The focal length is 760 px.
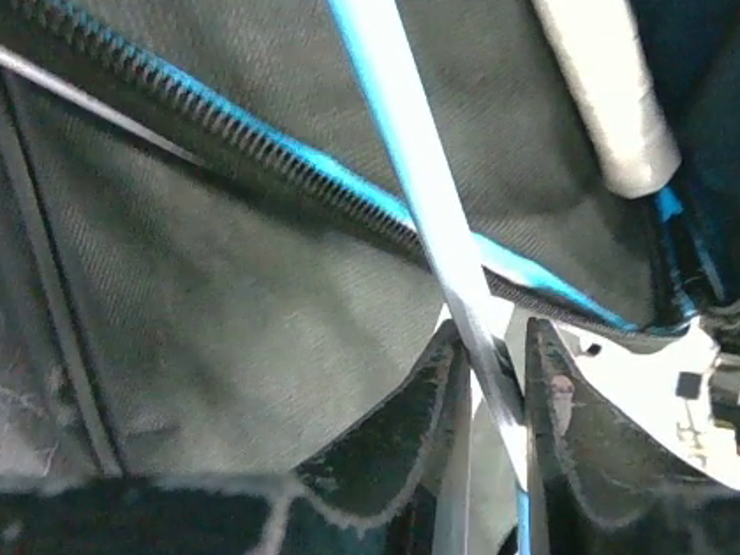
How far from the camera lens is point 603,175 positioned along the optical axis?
0.755ft

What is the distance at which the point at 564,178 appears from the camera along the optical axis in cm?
21.2

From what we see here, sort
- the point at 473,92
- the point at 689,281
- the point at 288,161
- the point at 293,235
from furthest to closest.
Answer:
the point at 689,281
the point at 473,92
the point at 293,235
the point at 288,161

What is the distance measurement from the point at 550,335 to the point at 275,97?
0.063m

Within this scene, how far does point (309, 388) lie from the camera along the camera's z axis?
170 millimetres

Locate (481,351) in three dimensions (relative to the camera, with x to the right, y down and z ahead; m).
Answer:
(0.018, 0.012, 0.120)

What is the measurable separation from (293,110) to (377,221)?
0.088 feet

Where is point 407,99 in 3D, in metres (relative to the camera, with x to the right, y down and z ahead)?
(0.005, -0.021, 0.090)

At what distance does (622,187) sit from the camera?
9.12 inches

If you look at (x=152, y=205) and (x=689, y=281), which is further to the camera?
(x=689, y=281)

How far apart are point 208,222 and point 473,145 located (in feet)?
0.236

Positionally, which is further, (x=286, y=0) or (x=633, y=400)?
(x=633, y=400)

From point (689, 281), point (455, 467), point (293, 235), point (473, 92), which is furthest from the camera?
point (689, 281)

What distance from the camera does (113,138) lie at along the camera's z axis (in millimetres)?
125

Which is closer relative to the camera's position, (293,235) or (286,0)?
(286,0)

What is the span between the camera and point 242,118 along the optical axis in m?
0.123

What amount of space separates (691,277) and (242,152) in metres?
0.176

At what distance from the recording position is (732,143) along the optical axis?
0.206 meters

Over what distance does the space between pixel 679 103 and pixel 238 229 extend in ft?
0.488

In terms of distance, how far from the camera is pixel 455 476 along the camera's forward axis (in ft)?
0.246

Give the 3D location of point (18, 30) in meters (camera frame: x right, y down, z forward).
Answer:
(-0.043, -0.031, 0.101)

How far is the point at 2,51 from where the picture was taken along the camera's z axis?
102 millimetres

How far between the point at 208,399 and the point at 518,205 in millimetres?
92
